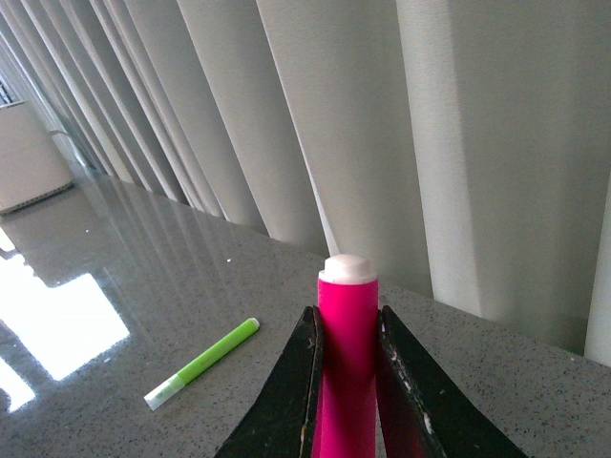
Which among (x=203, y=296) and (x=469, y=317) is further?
(x=203, y=296)

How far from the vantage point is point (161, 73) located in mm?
530

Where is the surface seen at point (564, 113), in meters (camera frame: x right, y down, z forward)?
(0.180, -0.084, 0.262)

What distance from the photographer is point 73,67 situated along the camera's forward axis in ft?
2.92

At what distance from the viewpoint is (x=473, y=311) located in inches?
14.29

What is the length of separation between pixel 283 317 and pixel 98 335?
10.05 inches

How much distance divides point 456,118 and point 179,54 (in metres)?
0.40

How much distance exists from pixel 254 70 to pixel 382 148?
0.576ft

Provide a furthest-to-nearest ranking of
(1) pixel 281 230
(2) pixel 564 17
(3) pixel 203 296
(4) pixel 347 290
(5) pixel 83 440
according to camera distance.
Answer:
(1) pixel 281 230
(3) pixel 203 296
(5) pixel 83 440
(2) pixel 564 17
(4) pixel 347 290

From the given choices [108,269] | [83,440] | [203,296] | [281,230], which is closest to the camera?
[83,440]

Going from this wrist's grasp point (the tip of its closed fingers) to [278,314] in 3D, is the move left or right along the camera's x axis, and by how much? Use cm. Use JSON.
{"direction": "left", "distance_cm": 3.9}

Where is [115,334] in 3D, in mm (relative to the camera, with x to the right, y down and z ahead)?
(-245, 129, 484)

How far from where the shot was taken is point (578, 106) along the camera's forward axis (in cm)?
25.6

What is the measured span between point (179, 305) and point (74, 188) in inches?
40.28

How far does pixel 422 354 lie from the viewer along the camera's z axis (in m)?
0.08

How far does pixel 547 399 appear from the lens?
10.77 inches

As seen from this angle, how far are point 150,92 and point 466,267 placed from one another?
0.53m

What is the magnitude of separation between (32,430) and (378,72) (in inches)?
18.93

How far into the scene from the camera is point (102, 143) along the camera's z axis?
104.8 cm

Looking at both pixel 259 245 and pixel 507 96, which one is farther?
pixel 259 245

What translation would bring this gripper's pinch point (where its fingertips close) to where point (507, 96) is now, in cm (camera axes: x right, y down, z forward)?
(13.0, -11.6, 15.7)

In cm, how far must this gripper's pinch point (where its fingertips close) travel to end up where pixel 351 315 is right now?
1.2

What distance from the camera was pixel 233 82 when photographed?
1.458ft

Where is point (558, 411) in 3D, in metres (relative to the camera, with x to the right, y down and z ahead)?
(0.178, 0.125, 0.264)

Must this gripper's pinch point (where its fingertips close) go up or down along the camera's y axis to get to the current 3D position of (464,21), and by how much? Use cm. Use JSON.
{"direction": "up", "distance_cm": 15.3}

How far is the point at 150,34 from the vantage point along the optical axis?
49.9 cm

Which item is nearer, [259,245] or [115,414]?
[115,414]
